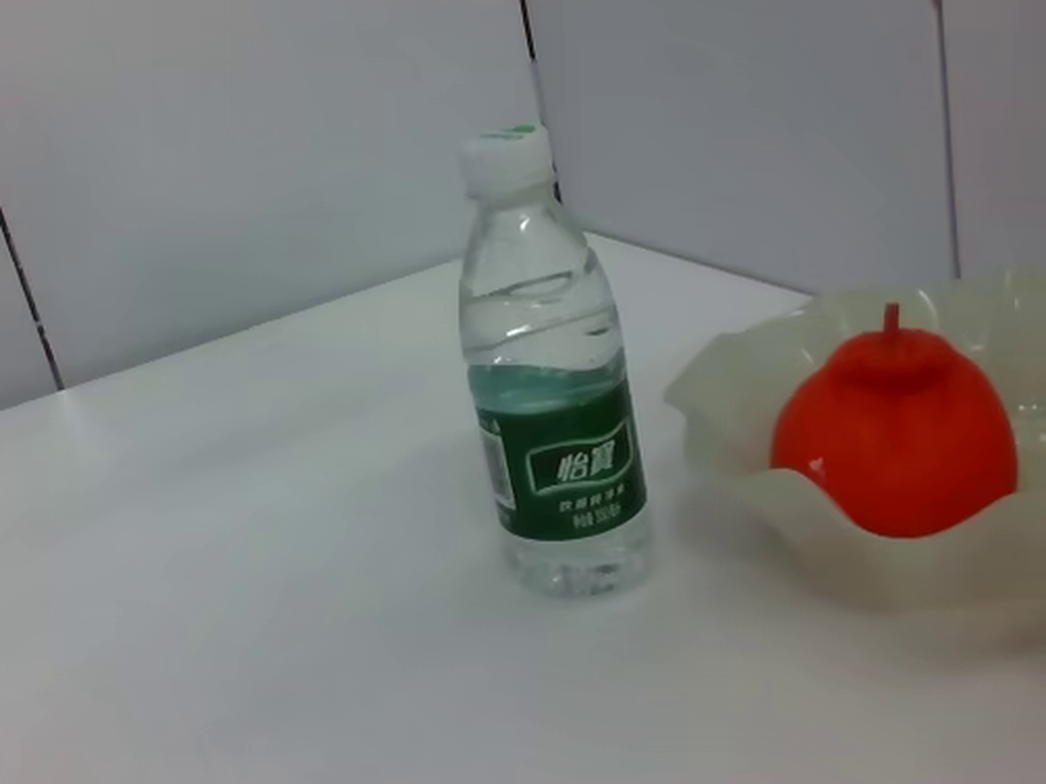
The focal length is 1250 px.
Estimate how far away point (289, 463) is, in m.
0.686
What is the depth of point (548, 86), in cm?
96.0
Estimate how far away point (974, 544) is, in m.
0.411
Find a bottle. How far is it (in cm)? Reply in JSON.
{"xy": [540, 334], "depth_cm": 45.6}
